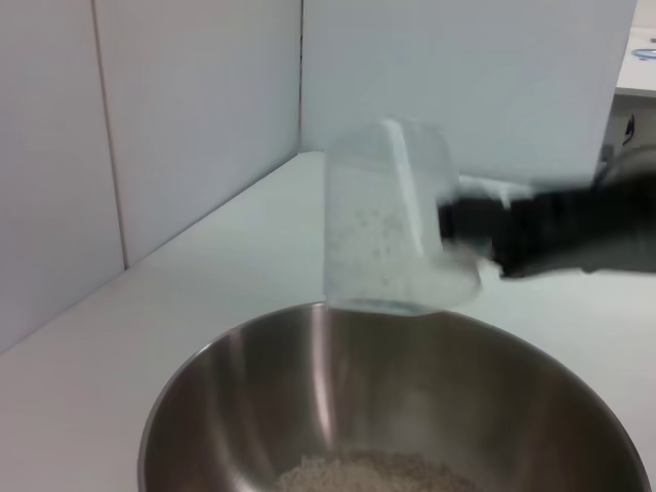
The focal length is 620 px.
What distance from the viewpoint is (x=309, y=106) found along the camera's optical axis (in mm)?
874

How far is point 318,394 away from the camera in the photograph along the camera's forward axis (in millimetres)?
387

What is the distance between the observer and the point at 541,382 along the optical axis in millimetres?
348

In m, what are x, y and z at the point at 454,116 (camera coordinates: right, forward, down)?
(0.172, 0.806, -0.170)

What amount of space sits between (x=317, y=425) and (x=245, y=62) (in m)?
0.457

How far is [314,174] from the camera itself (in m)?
0.813

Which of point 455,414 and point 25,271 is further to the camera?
point 25,271

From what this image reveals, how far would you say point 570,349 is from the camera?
0.493 meters

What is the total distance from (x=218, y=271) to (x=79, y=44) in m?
0.225

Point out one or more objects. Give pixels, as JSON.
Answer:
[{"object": "upended grain cup", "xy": [395, 220]}]

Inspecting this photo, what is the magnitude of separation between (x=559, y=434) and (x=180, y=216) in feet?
1.426

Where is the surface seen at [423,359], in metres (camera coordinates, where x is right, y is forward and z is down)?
(0.063, 0.386, 0.068)

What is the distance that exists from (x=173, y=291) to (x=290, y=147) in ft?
1.238

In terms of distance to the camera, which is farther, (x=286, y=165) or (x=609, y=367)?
(x=286, y=165)

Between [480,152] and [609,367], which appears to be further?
[480,152]

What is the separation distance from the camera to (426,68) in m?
0.792

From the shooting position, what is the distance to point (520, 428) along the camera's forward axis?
354mm

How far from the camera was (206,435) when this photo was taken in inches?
13.18
